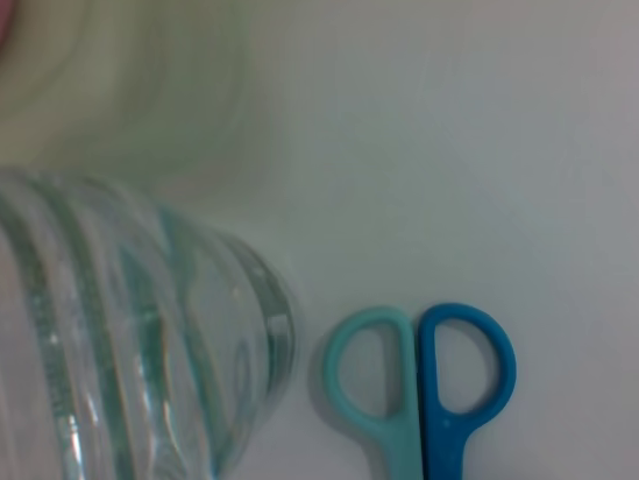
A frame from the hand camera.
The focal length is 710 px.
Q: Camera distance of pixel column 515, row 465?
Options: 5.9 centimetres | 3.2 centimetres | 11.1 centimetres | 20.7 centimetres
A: 20.7 centimetres
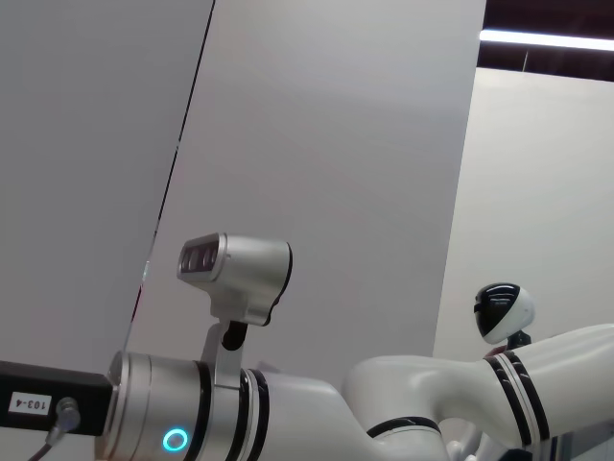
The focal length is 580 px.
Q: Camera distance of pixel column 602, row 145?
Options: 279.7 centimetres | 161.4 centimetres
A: 279.7 centimetres
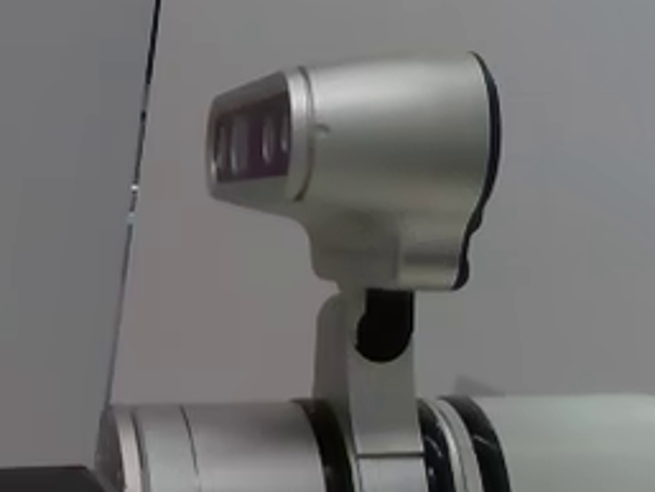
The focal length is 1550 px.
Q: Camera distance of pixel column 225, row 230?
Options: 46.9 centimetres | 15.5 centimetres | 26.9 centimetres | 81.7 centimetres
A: 81.7 centimetres
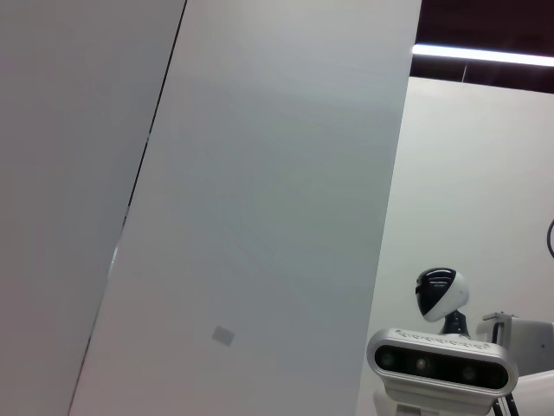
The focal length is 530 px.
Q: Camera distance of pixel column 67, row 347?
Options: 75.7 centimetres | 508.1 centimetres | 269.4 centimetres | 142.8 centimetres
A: 75.7 centimetres
